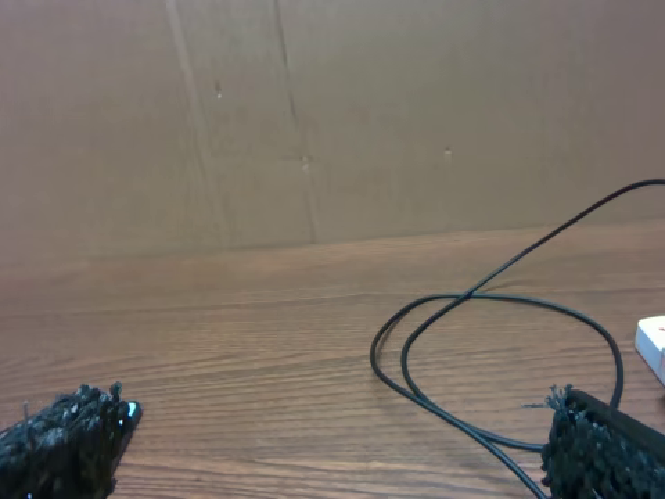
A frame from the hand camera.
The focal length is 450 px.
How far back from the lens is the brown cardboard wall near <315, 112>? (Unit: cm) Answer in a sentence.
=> From the viewpoint of this photo, the brown cardboard wall near <315, 112> is 58.7 cm away.
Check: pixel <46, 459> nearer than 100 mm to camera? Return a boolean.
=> true
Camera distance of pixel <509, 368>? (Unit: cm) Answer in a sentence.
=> From the lens, pixel <509, 368> is about 36.4 cm away.
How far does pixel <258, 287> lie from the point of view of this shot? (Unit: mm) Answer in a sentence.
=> Seen from the camera, pixel <258, 287> lies at a depth of 560 mm.
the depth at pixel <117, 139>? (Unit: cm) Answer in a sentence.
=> Measured from the camera, pixel <117, 139> is 64.5 cm away.
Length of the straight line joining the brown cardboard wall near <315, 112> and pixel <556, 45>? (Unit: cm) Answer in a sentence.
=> A string stretched from the brown cardboard wall near <315, 112> to pixel <556, 45> would measure 29.7 cm.
